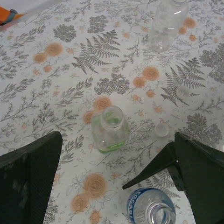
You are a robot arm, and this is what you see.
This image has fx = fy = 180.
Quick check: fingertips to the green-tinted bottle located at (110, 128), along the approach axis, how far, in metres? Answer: around 0.064 m
